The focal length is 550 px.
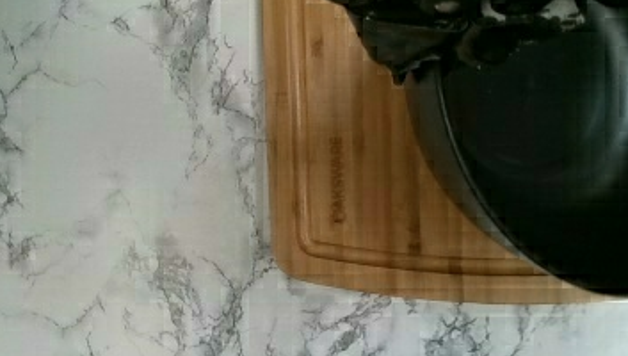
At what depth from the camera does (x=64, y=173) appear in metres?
0.352

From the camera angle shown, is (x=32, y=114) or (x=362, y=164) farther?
(x=32, y=114)

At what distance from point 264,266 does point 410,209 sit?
0.096 m

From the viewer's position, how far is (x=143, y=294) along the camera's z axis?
0.344 meters

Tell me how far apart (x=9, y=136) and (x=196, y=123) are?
123 millimetres

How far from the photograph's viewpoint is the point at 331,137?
315 millimetres

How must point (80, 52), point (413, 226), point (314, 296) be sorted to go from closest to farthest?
1. point (413, 226)
2. point (314, 296)
3. point (80, 52)

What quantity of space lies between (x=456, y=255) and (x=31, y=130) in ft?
0.904

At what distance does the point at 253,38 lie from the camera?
1.120 ft

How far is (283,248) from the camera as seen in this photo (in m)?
0.315

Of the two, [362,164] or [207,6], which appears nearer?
[362,164]

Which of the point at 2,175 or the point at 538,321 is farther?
the point at 2,175

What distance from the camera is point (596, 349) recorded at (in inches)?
12.40

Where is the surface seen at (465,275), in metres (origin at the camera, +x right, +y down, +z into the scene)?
(0.084, 0.054, 0.305)

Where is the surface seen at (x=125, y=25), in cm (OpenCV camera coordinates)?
(-12.0, -9.7, 35.1)

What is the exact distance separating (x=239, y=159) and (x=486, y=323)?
0.580 feet

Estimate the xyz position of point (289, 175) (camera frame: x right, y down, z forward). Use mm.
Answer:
(-14, -2, 317)

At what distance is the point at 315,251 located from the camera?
314 mm

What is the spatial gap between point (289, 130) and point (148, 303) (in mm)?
140

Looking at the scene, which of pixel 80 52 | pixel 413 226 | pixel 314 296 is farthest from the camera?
pixel 80 52

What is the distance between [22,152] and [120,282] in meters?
0.105

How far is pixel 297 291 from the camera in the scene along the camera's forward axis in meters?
0.334

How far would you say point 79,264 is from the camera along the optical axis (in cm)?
35.0
